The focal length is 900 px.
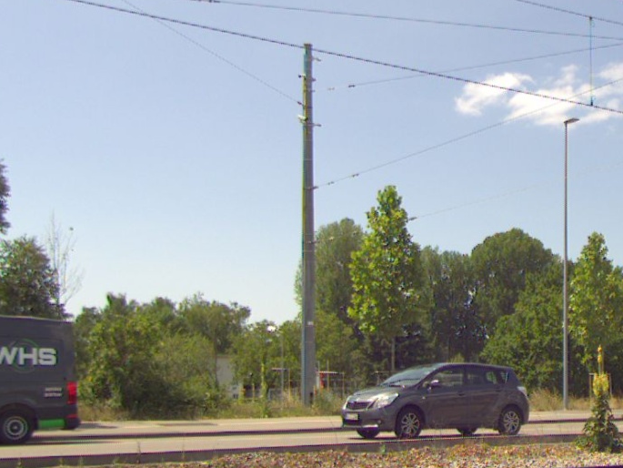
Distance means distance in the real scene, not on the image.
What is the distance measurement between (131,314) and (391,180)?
1154cm

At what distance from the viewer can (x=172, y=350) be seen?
28781 millimetres

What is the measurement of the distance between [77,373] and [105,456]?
23.3 ft

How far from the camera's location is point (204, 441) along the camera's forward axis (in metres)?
15.3

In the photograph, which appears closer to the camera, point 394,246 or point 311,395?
point 311,395

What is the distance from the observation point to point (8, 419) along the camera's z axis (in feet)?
61.1

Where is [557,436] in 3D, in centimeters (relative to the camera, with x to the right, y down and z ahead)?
(480, 375, 1675)

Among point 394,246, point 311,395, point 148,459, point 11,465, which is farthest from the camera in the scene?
point 394,246

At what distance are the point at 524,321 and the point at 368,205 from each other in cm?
4491

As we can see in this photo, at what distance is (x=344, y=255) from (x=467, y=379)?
14.4 metres

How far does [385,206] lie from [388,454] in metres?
21.1

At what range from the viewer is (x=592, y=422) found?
54.7 ft

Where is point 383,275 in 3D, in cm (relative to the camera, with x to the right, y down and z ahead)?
(280, 151, 3436)

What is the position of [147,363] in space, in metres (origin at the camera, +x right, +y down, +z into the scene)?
(-4.96, 3.89, 28.46)

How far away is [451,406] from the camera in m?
18.8

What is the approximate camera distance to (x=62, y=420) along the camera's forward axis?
19013mm

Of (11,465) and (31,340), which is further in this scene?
(31,340)

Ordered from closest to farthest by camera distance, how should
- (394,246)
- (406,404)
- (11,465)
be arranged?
(11,465) < (406,404) < (394,246)

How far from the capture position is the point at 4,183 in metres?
25.9

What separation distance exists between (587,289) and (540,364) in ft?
107

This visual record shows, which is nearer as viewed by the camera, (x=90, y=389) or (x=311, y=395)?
(x=90, y=389)

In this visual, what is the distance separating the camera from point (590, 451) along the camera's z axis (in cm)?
1532

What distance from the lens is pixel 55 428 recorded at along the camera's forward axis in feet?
62.5
